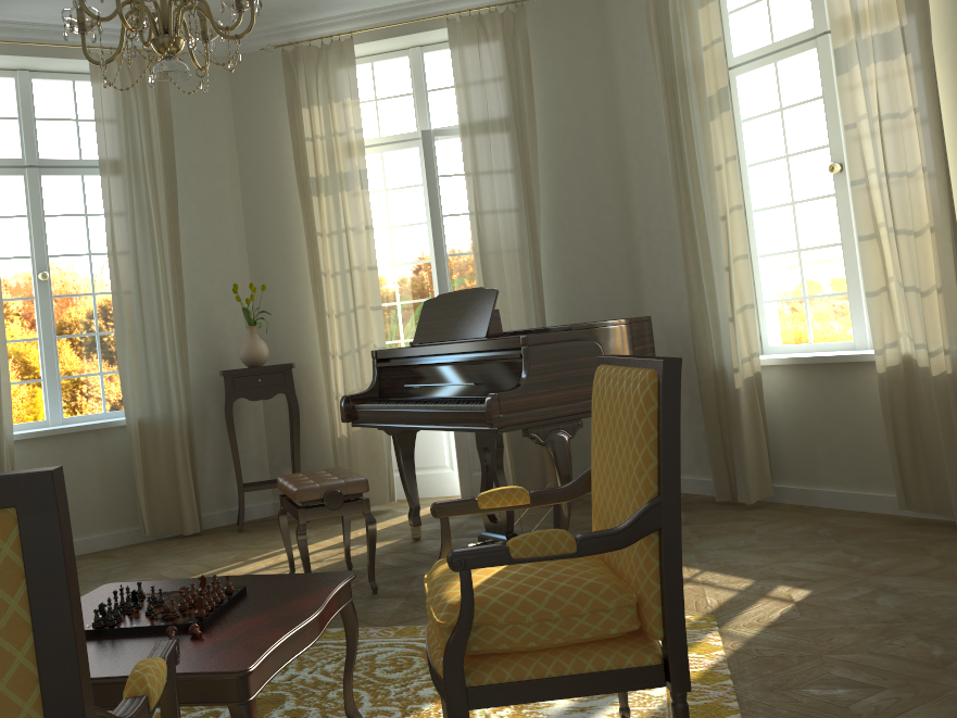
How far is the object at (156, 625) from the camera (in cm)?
275.2
